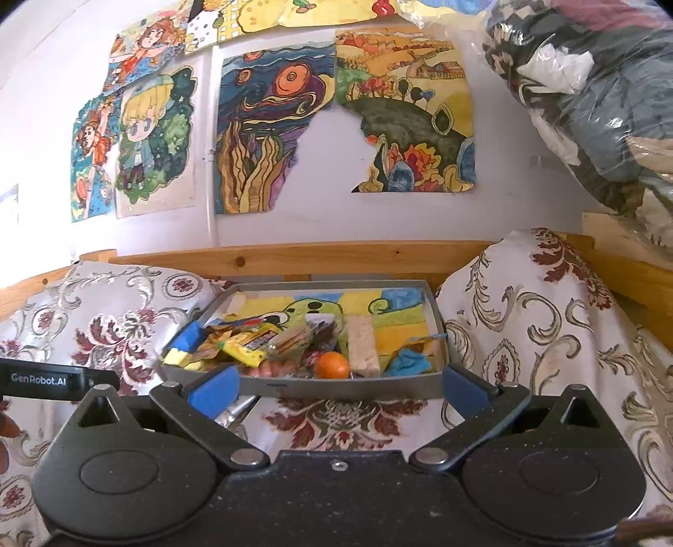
[request] Need to know the nearer one: the pale oblong rice cake bar at (363, 347) or the point at (107, 215).
[a] the point at (107, 215)
[b] the pale oblong rice cake bar at (363, 347)
[reply] b
[request] ok so the point at (526, 381) and the point at (377, 406), which one is further away from the camera in this shot
[a] the point at (526, 381)
[b] the point at (377, 406)
[reply] b
[request] So how far away from us is the point at (303, 280) in this picture?
[a] 35 cm
[b] 56 cm
[reply] b
[request] How much distance separates the camera from the point at (352, 167)?
[a] 26 cm
[b] 38 cm
[c] 18 cm
[d] 56 cm
[reply] d
[request] Is the point at (128, 327) or the point at (325, 374) the nearer one?
[a] the point at (128, 327)
[b] the point at (325, 374)
[reply] b
